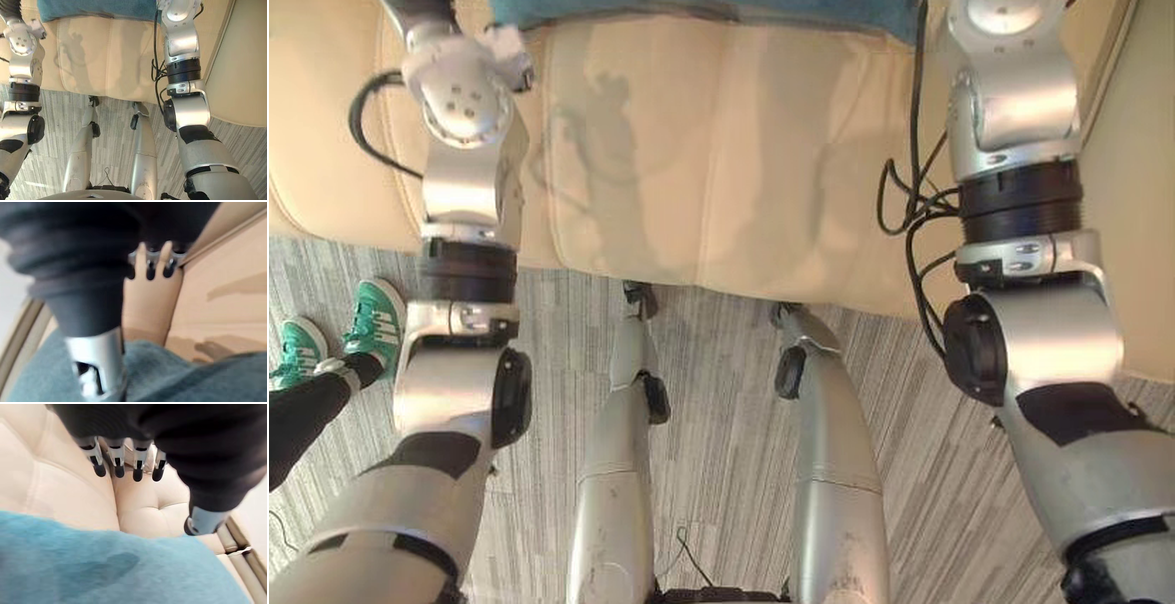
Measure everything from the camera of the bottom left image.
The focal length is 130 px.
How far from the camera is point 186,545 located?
13.9cm

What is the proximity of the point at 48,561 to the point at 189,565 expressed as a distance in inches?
4.73

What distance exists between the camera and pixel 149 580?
0.100 metres

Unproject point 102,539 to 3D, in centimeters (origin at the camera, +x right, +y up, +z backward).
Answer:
(-3.1, -2.8, -11.3)

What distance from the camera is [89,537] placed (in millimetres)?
113

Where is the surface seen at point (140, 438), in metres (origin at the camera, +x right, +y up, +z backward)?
(0.002, 0.039, -0.071)

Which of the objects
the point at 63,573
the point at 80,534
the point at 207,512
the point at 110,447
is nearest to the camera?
the point at 207,512

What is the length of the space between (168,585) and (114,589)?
0.043 m

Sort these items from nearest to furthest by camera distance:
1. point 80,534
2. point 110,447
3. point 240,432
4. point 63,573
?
point 240,432 < point 63,573 < point 80,534 < point 110,447

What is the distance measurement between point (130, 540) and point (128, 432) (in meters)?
0.087

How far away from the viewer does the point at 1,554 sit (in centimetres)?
9.1

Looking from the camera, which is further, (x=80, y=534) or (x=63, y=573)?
(x=80, y=534)

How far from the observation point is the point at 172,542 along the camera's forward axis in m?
0.137

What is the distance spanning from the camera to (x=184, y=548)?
13.4cm

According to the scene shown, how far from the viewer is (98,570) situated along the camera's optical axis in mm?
97

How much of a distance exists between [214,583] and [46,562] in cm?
14.4

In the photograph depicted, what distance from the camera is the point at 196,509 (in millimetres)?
75

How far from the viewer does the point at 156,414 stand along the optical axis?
0.151ft

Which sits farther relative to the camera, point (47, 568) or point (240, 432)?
point (47, 568)

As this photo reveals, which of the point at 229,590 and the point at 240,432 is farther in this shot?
the point at 229,590

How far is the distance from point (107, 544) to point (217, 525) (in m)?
0.086

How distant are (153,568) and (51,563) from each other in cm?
8.0

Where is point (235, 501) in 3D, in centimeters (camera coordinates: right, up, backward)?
(4.8, 0.4, -6.1)
